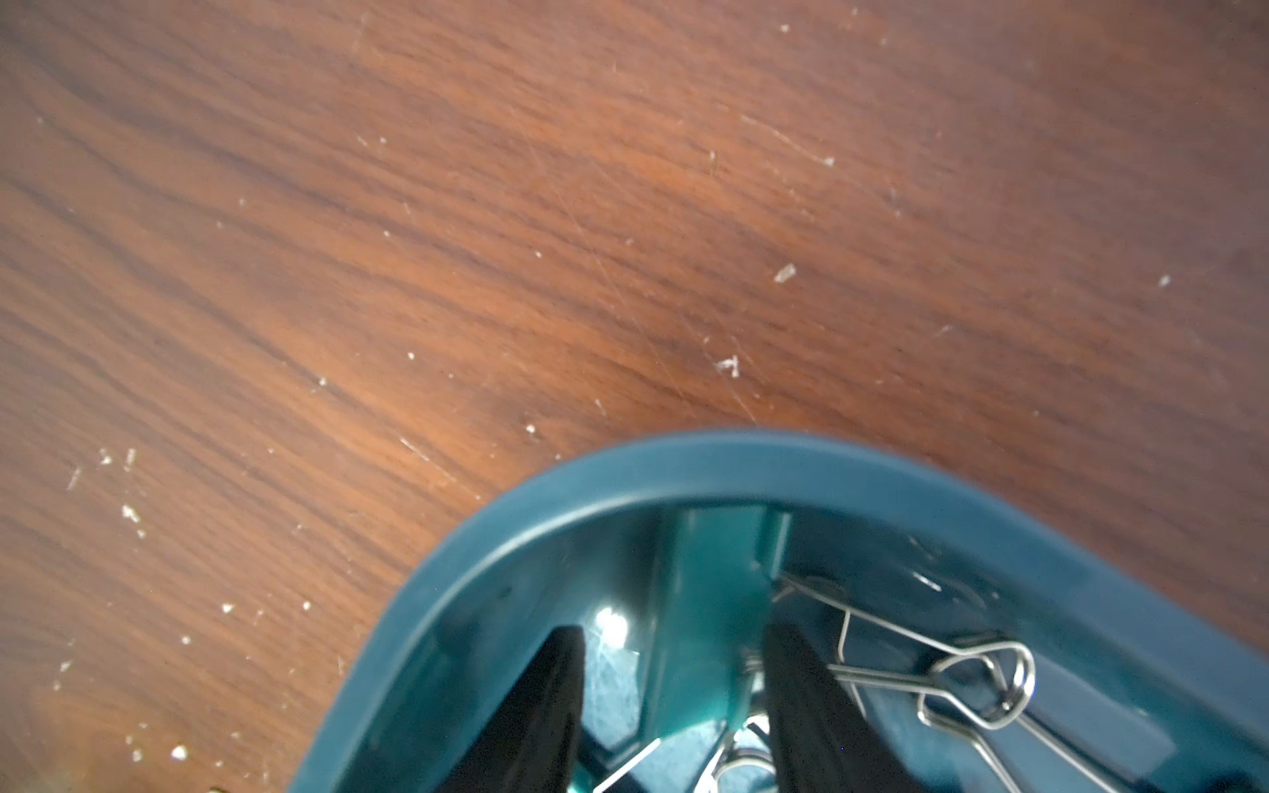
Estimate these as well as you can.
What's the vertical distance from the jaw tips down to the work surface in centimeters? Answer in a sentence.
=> To bring its tips level with the work surface, the hand must descend 1.9 centimetres.
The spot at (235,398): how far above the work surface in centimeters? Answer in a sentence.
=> Measured up from the work surface, the spot at (235,398) is at 0.0 centimetres.
